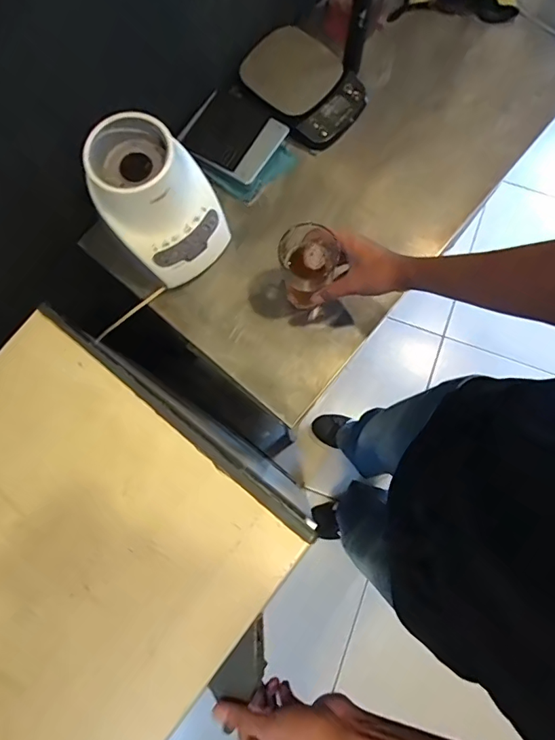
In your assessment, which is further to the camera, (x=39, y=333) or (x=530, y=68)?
(x=530, y=68)

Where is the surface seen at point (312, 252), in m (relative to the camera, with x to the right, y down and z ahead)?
(0.048, -0.160, 0.642)

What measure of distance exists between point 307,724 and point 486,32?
3.434 ft

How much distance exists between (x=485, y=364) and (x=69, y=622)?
1.37 metres

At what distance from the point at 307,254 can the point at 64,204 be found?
1.704 feet

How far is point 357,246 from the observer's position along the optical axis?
23.91 inches

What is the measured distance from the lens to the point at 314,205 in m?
0.78

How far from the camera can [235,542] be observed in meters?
0.52

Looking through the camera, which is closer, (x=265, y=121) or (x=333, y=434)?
(x=265, y=121)

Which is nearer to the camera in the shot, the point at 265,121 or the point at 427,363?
the point at 265,121

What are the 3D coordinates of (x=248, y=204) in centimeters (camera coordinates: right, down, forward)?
(-4.8, -27.3, 77.7)

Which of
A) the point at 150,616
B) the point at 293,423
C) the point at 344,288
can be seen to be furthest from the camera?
the point at 293,423

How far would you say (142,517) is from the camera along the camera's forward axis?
550 mm

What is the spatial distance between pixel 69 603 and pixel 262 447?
2.877 feet

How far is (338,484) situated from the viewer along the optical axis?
1.42 metres

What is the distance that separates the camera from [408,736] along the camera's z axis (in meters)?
0.43

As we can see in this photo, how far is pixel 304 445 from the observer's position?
4.677ft

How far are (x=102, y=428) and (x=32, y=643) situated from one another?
0.25 meters

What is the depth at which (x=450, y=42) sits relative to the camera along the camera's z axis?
832mm

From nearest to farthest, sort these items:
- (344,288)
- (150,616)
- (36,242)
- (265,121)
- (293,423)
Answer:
(150,616), (344,288), (293,423), (265,121), (36,242)

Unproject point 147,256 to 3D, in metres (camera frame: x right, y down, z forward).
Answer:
(-0.182, -0.158, 0.658)

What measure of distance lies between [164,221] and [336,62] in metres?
0.42

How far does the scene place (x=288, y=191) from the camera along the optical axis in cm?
77.1
